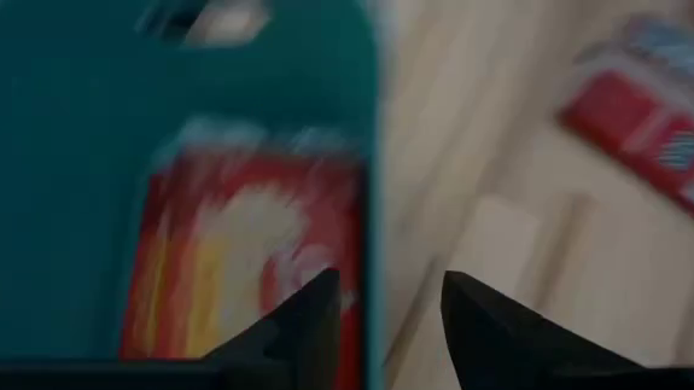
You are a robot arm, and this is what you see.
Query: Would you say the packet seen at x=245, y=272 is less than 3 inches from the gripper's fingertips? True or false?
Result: False
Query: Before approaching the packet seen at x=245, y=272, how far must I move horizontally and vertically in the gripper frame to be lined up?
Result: Left by 2.7 inches, then down by 1.4 inches
